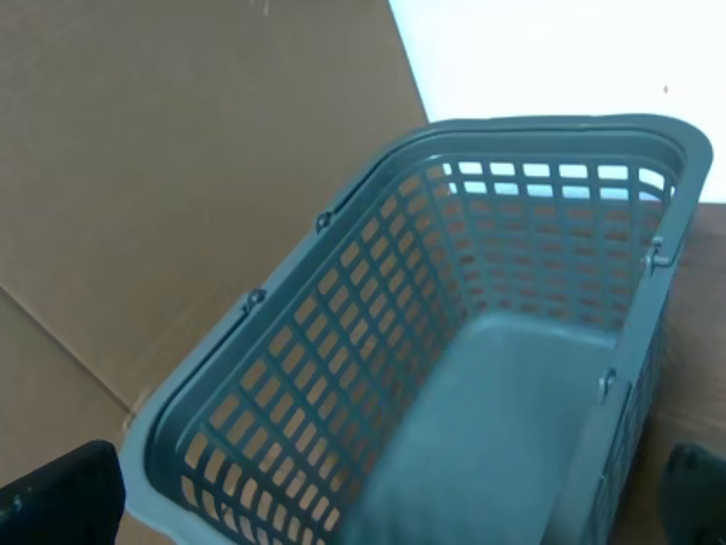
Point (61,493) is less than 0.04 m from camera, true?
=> Nope.
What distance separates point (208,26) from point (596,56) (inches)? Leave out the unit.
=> 18.2
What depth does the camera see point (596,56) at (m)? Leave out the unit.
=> 0.691
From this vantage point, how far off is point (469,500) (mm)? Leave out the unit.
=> 543
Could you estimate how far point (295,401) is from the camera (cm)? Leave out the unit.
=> 48.7
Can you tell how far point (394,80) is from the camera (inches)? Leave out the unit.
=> 31.4
